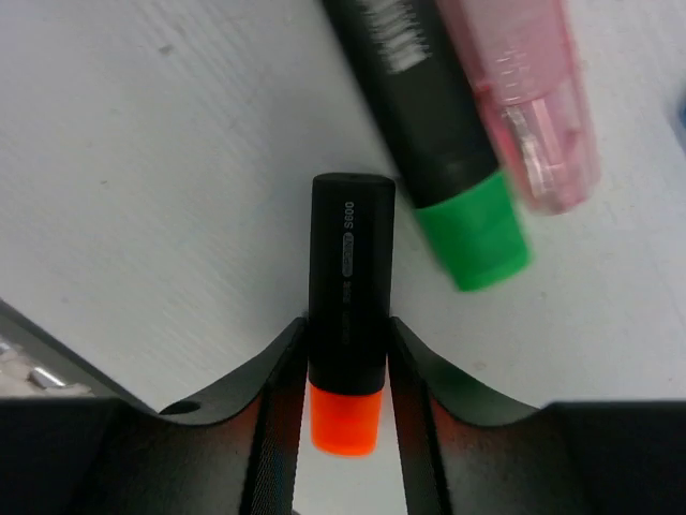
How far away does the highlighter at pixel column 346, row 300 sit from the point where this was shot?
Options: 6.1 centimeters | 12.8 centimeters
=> 12.8 centimeters
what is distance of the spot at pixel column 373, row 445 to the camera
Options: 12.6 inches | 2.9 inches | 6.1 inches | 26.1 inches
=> 6.1 inches
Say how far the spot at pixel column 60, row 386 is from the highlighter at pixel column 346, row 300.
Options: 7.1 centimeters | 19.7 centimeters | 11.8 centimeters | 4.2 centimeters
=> 11.8 centimeters
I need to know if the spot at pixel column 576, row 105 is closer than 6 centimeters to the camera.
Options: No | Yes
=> No
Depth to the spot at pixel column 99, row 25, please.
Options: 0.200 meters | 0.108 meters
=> 0.108 meters
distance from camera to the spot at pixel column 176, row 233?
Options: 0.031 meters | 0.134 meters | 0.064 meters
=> 0.134 meters
